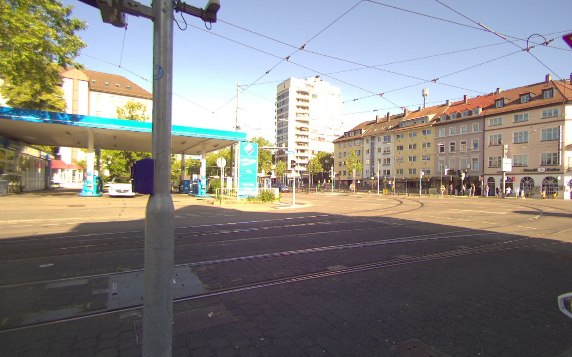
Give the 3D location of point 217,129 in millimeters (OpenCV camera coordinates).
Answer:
(-5593, -3836, 23034)

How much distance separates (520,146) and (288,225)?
5716cm

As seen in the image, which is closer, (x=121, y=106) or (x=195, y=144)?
(x=195, y=144)

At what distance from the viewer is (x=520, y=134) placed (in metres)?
49.8

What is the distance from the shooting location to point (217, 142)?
26895 millimetres

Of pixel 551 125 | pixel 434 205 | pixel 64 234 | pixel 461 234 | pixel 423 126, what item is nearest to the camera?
pixel 64 234

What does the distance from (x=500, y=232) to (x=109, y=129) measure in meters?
23.2

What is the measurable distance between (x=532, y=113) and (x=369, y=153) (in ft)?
118

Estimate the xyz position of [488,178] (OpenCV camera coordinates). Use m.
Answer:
(37.88, -0.32, 55.47)

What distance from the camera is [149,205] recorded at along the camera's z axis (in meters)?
15.2

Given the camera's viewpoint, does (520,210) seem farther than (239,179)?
No

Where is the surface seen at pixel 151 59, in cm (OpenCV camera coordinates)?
(-72, -62, 155)

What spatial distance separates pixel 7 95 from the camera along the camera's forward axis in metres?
41.4

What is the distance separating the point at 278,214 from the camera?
12.3m

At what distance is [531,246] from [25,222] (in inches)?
576

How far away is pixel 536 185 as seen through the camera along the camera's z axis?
47459mm

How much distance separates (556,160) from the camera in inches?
1786

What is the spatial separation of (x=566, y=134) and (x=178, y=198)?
5630 centimetres

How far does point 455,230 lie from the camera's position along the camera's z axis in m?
8.57

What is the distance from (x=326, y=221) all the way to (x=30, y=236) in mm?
7858

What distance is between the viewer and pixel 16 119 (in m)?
18.1

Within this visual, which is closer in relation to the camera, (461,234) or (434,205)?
(461,234)

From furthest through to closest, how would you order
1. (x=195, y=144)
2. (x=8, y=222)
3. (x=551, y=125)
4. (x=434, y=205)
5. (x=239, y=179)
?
1. (x=551, y=125)
2. (x=195, y=144)
3. (x=239, y=179)
4. (x=434, y=205)
5. (x=8, y=222)
